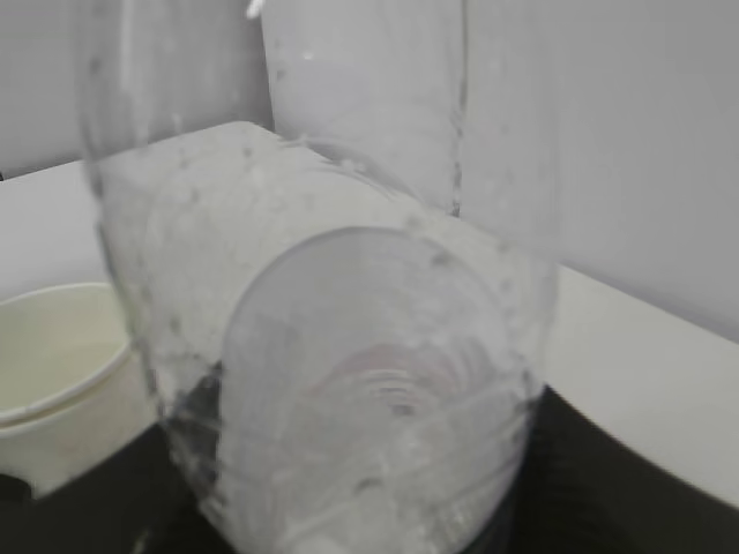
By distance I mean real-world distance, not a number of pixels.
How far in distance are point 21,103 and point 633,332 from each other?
29.36 inches

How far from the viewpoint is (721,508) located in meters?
0.063

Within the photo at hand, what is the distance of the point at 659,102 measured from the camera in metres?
0.374

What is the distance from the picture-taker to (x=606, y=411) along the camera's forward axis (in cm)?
33.6

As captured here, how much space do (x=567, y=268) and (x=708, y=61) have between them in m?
0.188

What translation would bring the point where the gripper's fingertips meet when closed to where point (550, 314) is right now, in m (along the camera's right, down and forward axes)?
(0.131, 0.017, 0.295)

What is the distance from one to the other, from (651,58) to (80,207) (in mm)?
575

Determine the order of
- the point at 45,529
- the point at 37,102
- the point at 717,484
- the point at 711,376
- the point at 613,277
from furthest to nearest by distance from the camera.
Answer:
the point at 37,102
the point at 613,277
the point at 711,376
the point at 717,484
the point at 45,529

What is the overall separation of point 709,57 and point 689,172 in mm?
73

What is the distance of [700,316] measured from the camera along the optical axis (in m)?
0.407

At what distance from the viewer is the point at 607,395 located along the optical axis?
347 mm

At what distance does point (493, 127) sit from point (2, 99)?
61.9cm

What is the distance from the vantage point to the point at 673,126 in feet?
1.224

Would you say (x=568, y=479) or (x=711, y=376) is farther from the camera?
(x=711, y=376)

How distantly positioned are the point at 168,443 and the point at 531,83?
1.391ft

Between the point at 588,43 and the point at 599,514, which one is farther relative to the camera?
the point at 588,43

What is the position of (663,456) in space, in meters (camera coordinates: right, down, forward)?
(0.156, 0.107, 0.306)

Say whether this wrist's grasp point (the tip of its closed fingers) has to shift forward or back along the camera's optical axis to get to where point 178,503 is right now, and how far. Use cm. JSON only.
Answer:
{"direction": "back", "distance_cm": 5.2}

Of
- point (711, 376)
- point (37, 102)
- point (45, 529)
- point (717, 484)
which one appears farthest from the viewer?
point (37, 102)

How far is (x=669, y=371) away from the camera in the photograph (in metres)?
0.363

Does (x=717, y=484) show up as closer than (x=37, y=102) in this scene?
Yes

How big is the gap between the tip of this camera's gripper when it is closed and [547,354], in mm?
290

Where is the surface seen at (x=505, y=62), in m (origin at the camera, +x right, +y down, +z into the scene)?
(0.105, -0.153, 0.449)

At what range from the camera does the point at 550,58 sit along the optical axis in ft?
1.396

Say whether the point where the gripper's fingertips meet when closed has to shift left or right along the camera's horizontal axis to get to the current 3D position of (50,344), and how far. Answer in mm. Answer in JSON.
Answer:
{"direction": "left", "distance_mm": 178}

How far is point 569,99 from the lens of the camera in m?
0.423

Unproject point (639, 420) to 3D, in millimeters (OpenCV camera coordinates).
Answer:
(153, 95, 328)
